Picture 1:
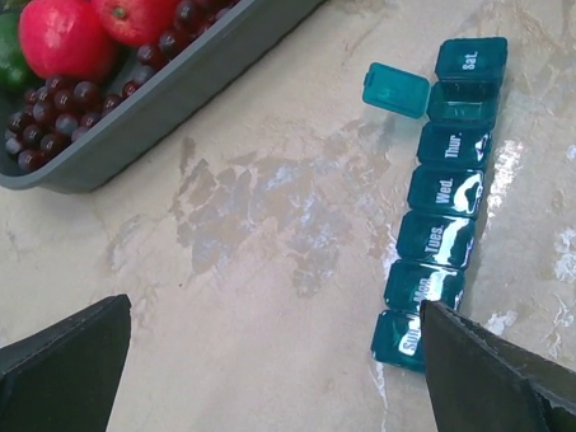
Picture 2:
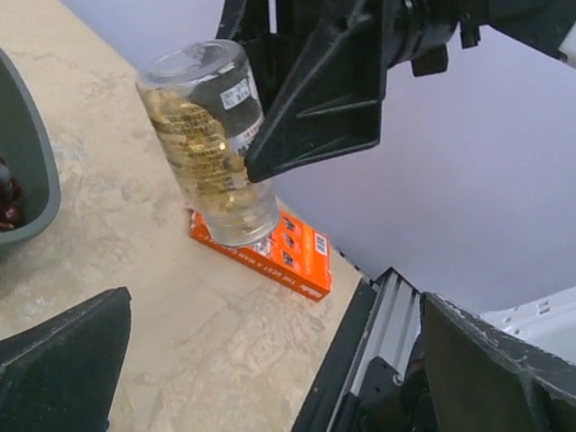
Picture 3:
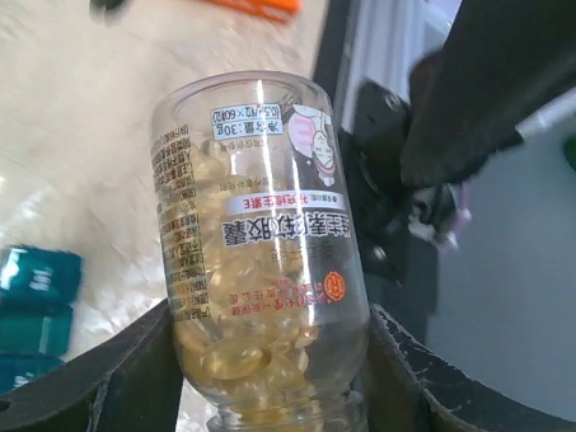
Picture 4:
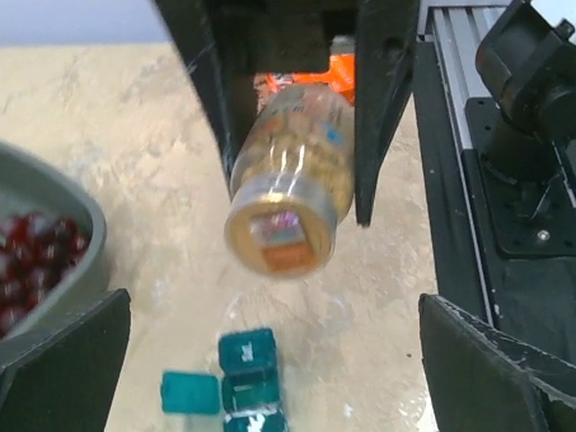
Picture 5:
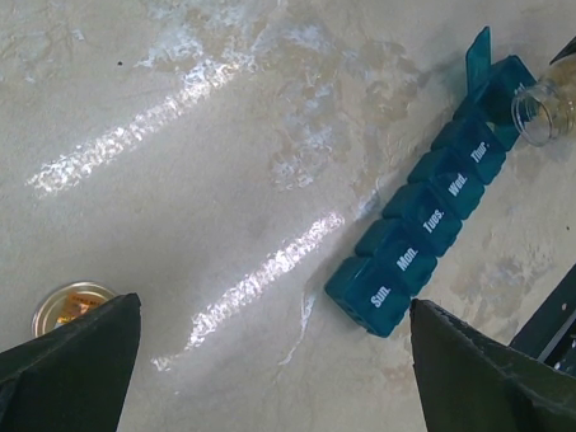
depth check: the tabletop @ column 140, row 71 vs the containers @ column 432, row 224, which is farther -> the containers
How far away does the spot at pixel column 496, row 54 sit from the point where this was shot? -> about 342 millimeters
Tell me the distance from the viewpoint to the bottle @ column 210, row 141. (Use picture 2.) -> about 219 millimeters
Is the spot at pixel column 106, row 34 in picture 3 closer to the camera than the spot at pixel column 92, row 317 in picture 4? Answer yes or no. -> no
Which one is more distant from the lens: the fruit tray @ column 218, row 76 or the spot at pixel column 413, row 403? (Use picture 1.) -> the fruit tray @ column 218, row 76
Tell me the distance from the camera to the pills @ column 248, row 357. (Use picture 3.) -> about 104 millimeters
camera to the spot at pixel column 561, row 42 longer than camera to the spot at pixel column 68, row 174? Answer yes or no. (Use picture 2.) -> no
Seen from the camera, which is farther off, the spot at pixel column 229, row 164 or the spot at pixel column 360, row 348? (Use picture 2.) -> the spot at pixel column 360, row 348
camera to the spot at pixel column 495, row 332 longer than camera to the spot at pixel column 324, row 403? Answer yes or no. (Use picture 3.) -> yes
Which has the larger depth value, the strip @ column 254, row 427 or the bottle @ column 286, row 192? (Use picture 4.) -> the strip
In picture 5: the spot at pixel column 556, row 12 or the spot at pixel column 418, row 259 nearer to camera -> the spot at pixel column 418, row 259
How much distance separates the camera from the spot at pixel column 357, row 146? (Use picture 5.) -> about 290 millimeters
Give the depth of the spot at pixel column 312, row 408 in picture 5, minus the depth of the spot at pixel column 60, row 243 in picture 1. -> -151 millimeters
